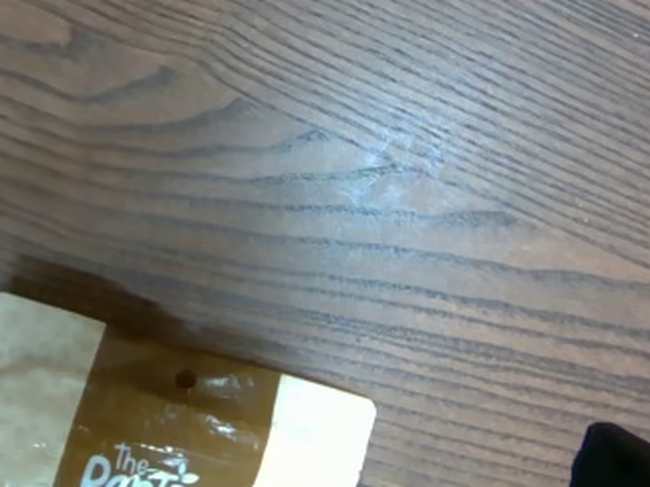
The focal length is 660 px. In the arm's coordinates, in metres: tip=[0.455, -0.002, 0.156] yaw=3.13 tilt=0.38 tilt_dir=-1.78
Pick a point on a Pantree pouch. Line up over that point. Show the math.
Pantree pouch: pixel (161, 459)
Where the gripper would land: (221, 274)
Offset right in the image: about -0.021 m
Offset up in the image: about -0.060 m
Image right, in the arm's axes = (cos(yaw), sin(yaw)) = (cos(3.13), sin(3.13)) = (-1.000, 0.012)
Image up, in the arm's axes = (-sin(yaw), cos(yaw)) = (-0.012, -1.000)
Move = offset right * image right + offset up * image up = -0.021 * (-1.000, 0.012) + (-0.060) * (-0.012, -1.000) = (0.022, 0.060) m
Target = tip + move = (0.455, -0.002) + (0.022, 0.060) = (0.477, 0.058) m
Length of the move = sqrt(0.022^2 + 0.060^2) = 0.064 m
Lined up to begin with (within 0.02 m)? 0.064 >= 0.02, so no
